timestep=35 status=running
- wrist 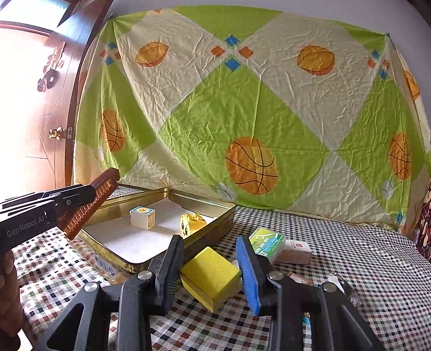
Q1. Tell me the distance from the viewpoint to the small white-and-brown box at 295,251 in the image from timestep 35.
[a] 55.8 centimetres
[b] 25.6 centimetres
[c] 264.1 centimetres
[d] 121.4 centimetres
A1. b

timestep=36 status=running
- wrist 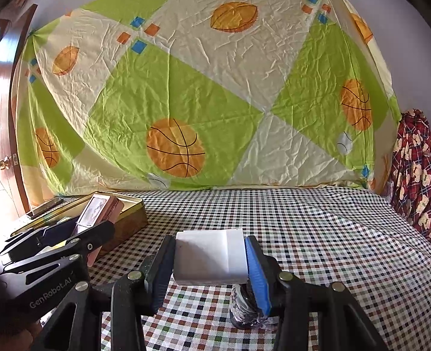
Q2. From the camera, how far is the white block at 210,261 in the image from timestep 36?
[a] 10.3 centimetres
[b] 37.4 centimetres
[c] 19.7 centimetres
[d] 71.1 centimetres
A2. a

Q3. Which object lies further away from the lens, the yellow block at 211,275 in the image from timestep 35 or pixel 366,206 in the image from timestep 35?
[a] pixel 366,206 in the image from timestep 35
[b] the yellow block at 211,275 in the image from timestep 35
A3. a

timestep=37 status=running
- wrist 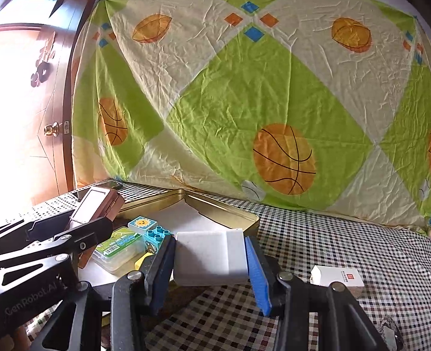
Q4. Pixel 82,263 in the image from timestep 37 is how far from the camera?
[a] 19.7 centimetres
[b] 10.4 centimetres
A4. b

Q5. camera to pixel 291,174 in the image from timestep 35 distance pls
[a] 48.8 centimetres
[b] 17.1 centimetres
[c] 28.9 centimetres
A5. a

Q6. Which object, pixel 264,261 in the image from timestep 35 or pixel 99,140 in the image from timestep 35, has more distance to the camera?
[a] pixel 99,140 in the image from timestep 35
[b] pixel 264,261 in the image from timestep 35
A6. a

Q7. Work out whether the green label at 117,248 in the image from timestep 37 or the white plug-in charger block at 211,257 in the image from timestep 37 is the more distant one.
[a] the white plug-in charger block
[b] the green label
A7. b

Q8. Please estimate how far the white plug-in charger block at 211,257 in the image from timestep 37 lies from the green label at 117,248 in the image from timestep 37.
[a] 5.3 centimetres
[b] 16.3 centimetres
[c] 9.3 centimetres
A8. b

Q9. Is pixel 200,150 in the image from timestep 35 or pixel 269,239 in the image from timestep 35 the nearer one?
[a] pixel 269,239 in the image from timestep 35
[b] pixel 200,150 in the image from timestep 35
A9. a

